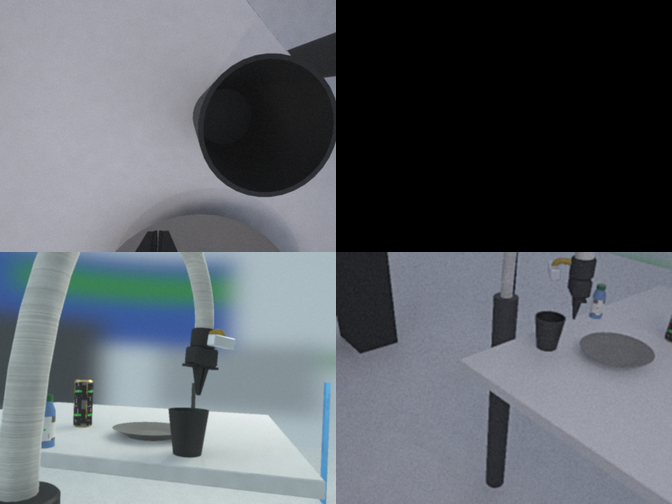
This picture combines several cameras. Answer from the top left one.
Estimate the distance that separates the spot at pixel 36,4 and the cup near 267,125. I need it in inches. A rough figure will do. 9 in
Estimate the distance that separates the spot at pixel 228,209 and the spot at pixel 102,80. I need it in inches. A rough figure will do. 7 in
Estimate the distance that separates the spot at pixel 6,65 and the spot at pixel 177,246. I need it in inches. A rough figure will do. 9 in
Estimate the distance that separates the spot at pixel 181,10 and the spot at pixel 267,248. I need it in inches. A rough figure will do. 9 in
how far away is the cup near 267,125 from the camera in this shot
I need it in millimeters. 192 mm
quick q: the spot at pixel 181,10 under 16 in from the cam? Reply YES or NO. YES
